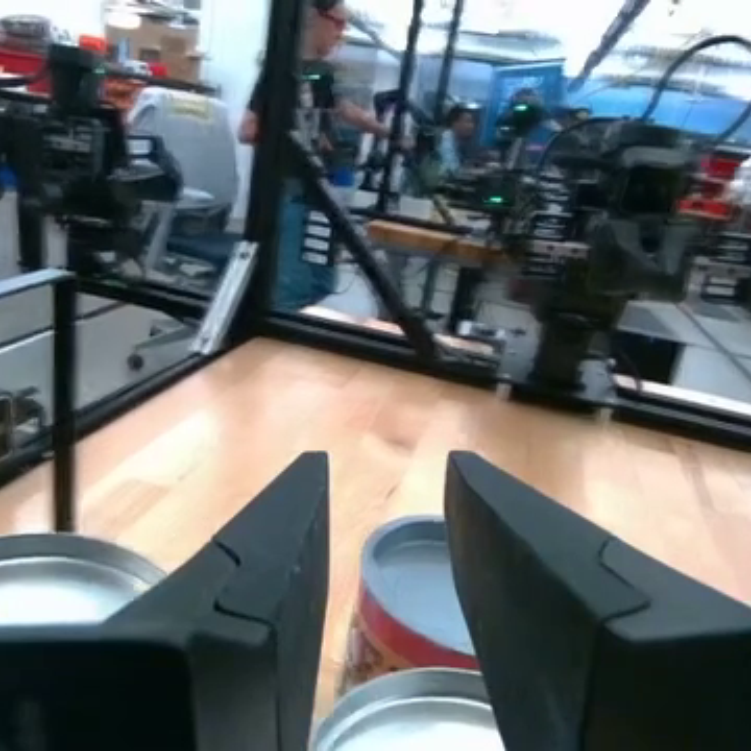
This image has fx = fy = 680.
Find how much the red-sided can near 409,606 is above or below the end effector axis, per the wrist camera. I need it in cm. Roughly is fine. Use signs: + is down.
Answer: 7
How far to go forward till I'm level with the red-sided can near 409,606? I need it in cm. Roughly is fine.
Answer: 5
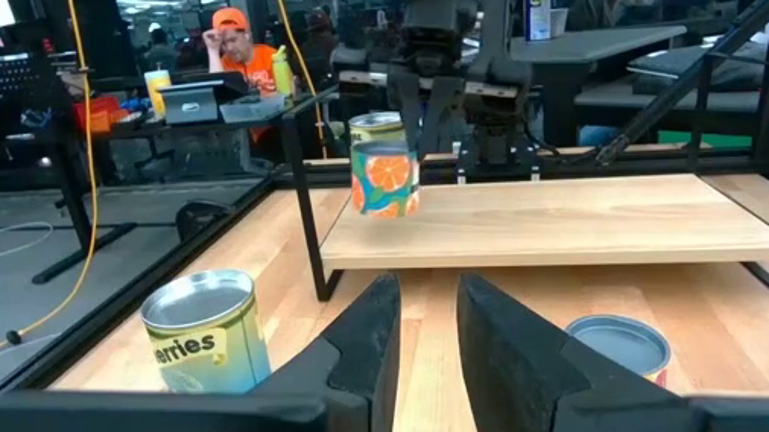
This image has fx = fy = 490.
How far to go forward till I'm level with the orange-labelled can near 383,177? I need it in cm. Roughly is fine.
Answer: 33
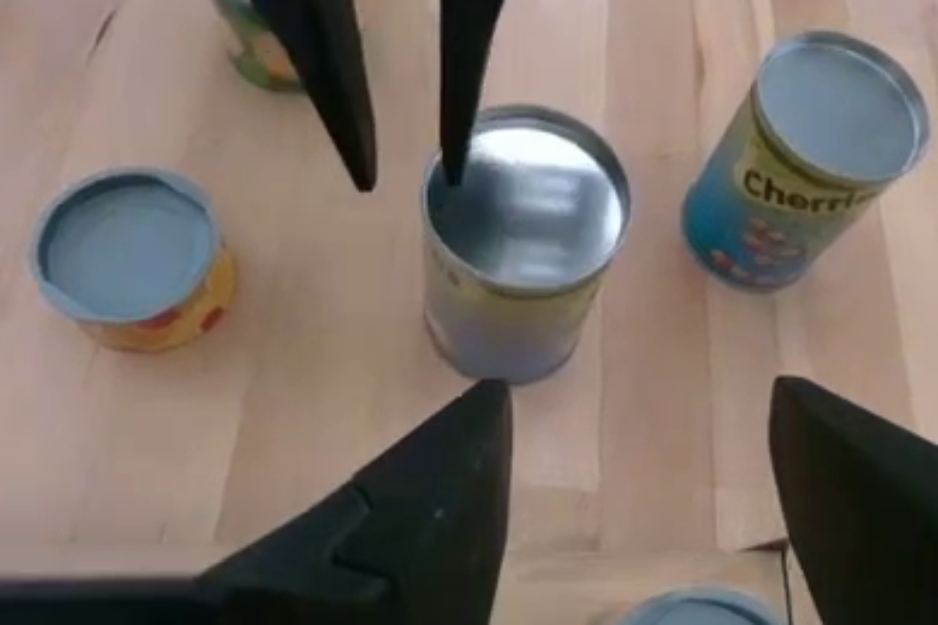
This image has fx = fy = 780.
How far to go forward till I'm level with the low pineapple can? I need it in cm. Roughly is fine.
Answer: 18
